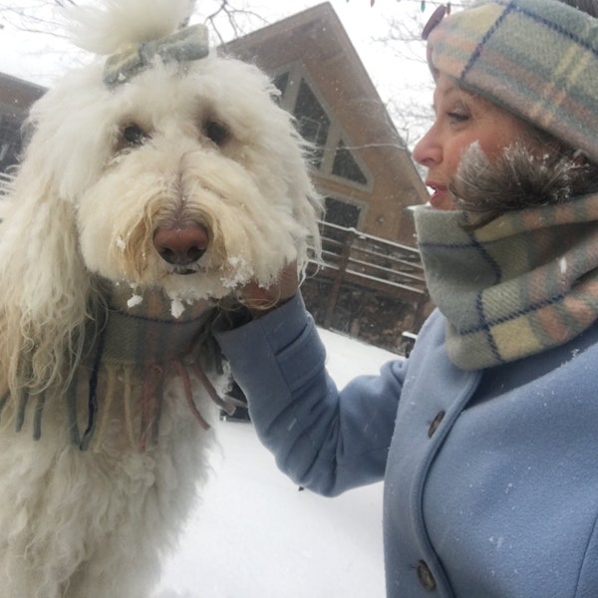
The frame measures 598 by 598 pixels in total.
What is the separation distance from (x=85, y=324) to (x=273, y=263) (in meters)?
0.47

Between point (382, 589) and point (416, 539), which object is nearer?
point (416, 539)

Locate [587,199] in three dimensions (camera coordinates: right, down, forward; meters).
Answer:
(0.47, -0.16, 0.98)

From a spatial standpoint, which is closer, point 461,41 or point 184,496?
point 461,41

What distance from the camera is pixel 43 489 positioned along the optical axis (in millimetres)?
1373

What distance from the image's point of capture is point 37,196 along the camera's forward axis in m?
1.34

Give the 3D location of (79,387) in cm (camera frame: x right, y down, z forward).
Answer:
(-51, 20, 139)

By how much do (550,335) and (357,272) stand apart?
8056mm

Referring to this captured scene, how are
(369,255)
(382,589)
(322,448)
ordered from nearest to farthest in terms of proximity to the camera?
(322,448) → (382,589) → (369,255)

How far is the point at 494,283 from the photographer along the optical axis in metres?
1.11

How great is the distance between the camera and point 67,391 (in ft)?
4.44

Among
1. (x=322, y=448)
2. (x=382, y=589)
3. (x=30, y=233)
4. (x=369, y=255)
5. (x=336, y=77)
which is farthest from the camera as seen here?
(x=336, y=77)

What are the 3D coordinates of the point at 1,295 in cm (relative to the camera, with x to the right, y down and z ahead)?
(-67, -1, 136)

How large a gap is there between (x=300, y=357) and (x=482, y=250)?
1.87ft

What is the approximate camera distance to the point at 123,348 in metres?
1.37

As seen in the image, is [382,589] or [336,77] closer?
[382,589]

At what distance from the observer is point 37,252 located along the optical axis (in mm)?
1295

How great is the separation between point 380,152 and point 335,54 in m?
2.16

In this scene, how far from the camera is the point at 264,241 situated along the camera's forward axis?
3.97 ft

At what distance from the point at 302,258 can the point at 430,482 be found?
0.64m

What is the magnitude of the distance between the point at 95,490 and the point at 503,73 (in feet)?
4.03

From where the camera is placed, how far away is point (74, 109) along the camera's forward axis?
4.35 feet

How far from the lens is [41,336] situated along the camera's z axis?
1.31 meters
